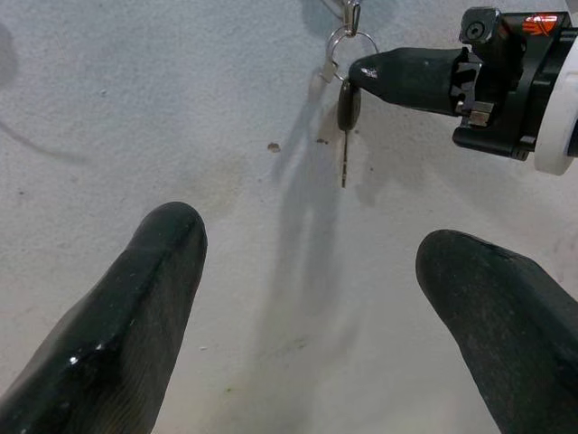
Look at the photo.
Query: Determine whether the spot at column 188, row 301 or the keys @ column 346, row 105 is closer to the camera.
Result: spot at column 188, row 301
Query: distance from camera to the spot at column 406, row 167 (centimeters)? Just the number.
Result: 28.4
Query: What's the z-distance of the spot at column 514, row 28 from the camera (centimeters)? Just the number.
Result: 15.7
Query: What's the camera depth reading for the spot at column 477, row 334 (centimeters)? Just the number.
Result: 7.9
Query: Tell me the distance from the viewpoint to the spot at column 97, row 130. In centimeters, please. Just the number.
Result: 21.6
